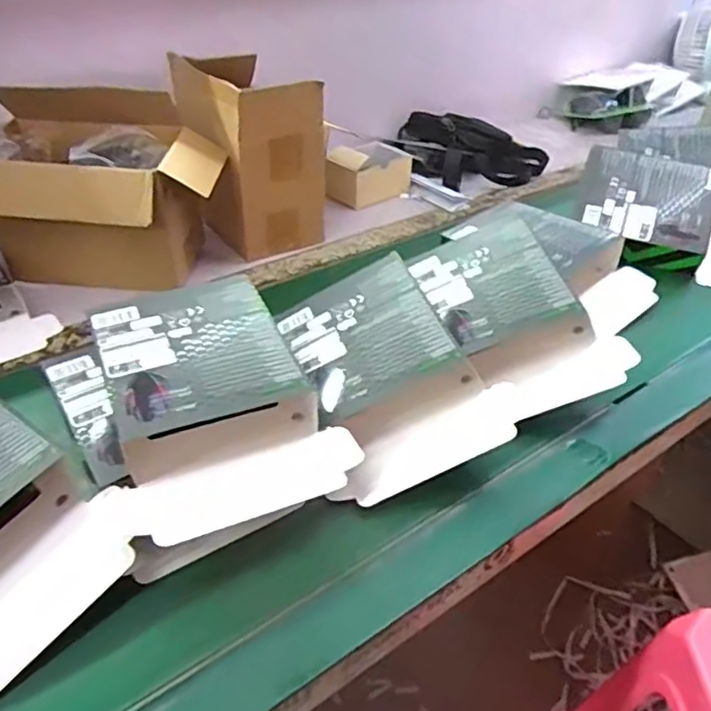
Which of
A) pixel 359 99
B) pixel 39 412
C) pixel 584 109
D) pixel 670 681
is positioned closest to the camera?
pixel 39 412

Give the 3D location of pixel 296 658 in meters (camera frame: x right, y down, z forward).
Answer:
(-0.042, 0.216, 0.460)

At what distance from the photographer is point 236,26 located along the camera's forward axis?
1.384 meters

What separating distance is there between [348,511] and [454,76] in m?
1.535

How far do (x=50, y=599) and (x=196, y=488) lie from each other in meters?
0.127

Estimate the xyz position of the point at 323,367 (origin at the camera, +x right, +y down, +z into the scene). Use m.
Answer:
(-0.032, 0.012, 0.645)

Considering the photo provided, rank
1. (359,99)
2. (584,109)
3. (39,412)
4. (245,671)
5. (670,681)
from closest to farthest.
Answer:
(245,671), (39,412), (670,681), (584,109), (359,99)

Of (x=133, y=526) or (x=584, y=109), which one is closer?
(x=133, y=526)

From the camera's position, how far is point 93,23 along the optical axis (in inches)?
41.36

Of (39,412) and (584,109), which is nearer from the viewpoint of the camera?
(39,412)

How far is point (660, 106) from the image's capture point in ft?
4.931

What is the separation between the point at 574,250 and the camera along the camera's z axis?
32.95 inches

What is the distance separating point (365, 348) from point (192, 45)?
97.8cm

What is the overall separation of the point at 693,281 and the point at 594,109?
2.030ft

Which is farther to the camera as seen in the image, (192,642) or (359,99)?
(359,99)

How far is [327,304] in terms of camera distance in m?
0.707

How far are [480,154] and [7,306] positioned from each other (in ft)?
2.662

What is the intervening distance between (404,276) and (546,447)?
22.8 centimetres

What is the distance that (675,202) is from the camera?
0.934 meters

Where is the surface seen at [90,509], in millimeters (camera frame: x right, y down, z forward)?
(-207, 120, 503)

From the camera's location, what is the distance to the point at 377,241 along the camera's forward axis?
38.68 inches

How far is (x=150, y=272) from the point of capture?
2.962 feet

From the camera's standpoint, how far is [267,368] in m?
0.557
